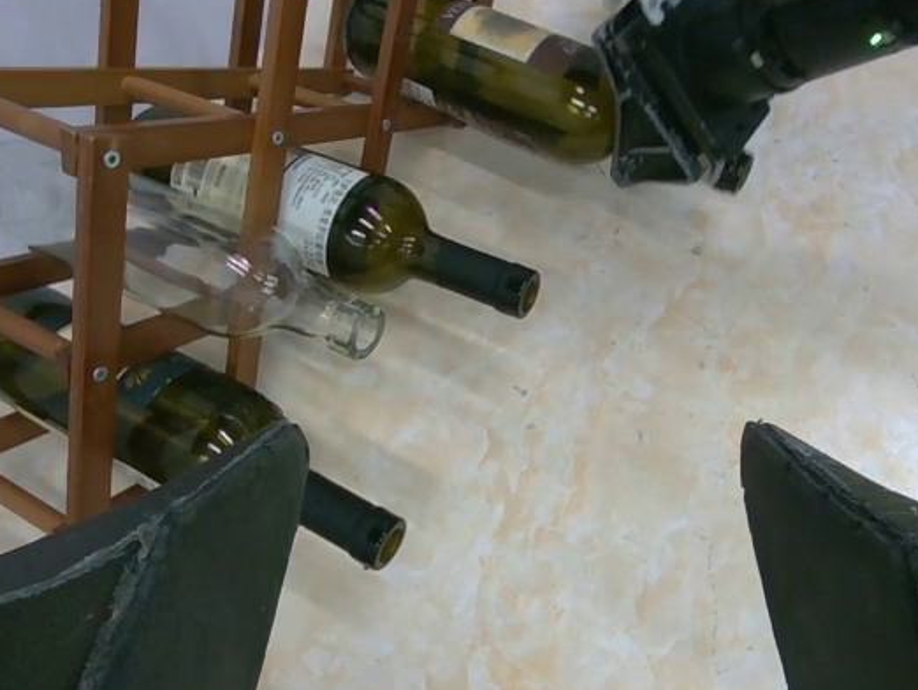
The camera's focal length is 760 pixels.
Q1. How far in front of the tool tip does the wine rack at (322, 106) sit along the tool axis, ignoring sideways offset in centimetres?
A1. 33.0

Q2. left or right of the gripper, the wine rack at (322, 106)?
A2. left

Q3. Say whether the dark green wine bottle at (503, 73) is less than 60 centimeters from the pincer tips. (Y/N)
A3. Y

